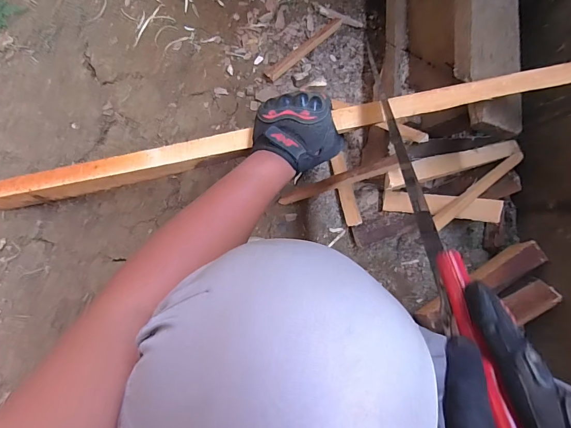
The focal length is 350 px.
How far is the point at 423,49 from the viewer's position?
59.7cm

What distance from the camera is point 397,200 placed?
2.179 ft

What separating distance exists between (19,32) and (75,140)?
0.227 meters

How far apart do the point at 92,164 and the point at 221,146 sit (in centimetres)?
20.3

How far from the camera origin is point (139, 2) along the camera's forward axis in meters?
0.656

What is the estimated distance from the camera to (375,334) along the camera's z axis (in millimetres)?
148

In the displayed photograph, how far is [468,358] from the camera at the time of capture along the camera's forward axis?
25.5cm

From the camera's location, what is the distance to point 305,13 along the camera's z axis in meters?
0.693

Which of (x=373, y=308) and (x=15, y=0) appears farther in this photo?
(x=15, y=0)

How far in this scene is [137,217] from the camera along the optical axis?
0.616 metres

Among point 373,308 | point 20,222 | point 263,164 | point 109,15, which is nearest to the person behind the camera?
point 373,308

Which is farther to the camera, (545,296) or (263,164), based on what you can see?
(545,296)

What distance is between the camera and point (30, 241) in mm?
587

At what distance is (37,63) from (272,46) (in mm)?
429

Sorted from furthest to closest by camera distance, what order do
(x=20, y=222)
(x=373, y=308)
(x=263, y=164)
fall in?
(x=20, y=222) > (x=263, y=164) > (x=373, y=308)

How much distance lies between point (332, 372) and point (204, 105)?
60.2cm

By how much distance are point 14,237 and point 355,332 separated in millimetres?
654

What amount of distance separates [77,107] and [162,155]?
0.814ft

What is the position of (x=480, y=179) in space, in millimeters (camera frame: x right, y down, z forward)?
(361, -64, 669)

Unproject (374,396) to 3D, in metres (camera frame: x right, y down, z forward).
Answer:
(0.034, 0.070, 0.138)

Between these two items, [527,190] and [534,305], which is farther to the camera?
[527,190]

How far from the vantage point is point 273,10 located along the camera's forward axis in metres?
0.684

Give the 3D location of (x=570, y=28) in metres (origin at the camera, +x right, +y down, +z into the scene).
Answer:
(0.495, -0.324, 0.635)
